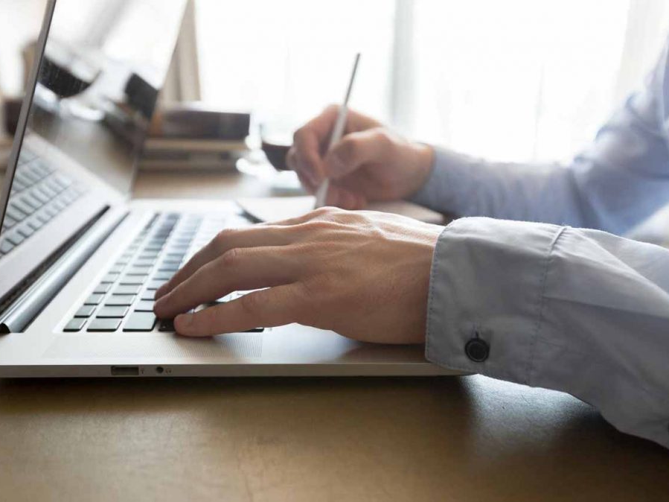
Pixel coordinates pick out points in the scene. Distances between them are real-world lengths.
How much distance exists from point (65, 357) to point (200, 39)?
1.68 meters

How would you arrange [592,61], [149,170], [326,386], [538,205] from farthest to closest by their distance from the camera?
1. [592,61]
2. [149,170]
3. [538,205]
4. [326,386]

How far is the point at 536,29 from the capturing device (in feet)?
5.77

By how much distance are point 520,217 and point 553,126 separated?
108 cm

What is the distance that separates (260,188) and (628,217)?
2.02 ft

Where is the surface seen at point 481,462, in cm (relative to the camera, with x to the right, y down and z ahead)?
(8, 12, 33)

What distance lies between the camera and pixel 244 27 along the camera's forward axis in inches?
75.1

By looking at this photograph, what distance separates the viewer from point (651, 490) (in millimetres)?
310

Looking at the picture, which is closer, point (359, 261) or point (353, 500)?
point (353, 500)

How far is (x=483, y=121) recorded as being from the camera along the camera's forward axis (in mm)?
1896

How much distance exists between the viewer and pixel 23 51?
2.80ft

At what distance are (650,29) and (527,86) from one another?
361 mm

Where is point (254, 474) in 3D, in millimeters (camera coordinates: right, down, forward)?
(-42, 116, 311)

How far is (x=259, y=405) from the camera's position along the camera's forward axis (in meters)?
0.37

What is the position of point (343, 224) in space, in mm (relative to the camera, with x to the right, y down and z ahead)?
(7, -22, 496)

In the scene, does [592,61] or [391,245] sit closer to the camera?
[391,245]

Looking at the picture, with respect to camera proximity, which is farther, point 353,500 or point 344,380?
point 344,380

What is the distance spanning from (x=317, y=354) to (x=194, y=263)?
0.14 m

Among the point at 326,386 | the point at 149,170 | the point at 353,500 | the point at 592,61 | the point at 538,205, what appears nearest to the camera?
the point at 353,500

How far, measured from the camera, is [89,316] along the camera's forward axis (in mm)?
462

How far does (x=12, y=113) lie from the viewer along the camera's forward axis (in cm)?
80

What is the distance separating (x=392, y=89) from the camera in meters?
1.96

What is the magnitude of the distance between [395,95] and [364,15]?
0.27 metres
